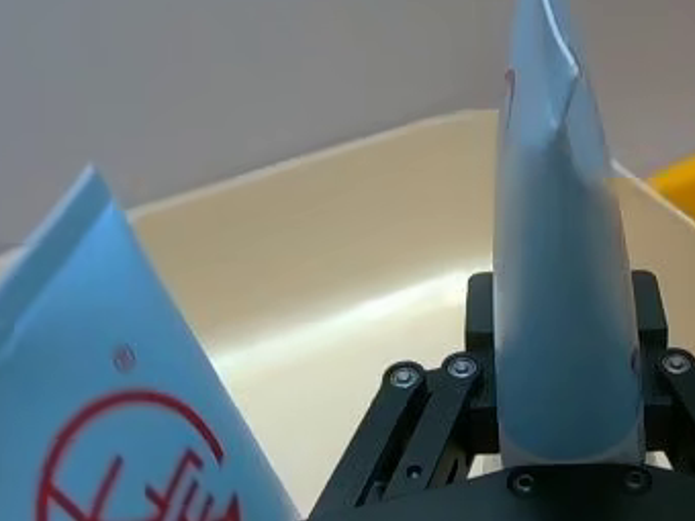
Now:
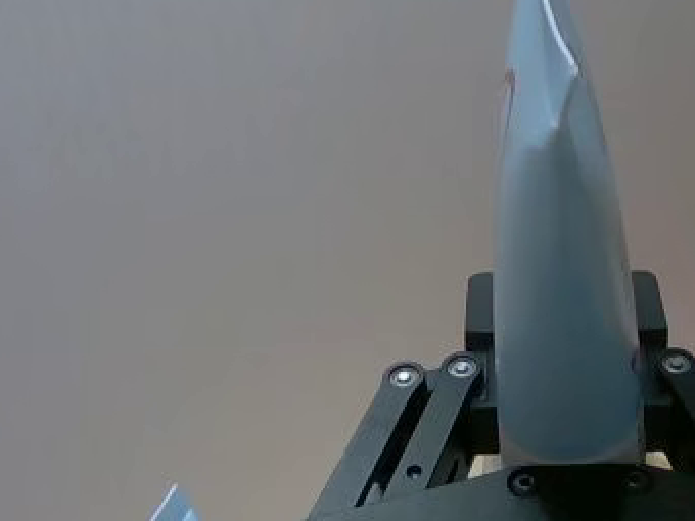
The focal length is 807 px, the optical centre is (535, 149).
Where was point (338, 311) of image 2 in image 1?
out of view
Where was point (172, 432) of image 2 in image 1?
[104, 47]
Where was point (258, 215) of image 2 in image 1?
out of view
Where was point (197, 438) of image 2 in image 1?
[132, 60]
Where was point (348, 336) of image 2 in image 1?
out of view
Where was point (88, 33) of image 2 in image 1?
out of view
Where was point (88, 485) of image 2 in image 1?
[7, 88]
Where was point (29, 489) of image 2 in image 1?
out of view
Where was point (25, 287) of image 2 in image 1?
out of view
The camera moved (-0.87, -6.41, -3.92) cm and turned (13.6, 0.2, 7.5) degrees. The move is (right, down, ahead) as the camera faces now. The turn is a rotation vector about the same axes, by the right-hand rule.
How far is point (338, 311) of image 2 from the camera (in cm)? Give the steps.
Match in image 1: out of view, so can't triangulate
Depth by eye ≈ 36.3 cm
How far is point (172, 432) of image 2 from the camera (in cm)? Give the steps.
Match in image 1: (104, 47)
Lens distortion: small
Without the rotation = (104, 47) rotated by (-13.6, -0.2, -7.5) degrees = (100, 297)
Disparity in y = 297 - 432 = -135 px
Pixels from centre = 297 - 149 = 148 px
Depth = (focal length · move down - pixels from centre · move ahead) / disparity = (807 · (-6.41) - 148 · (-3.92)) / (-135) = (-5172.87 - (-580.16)) / (-135) = -4592.71 / (-135) = 34.0 cm
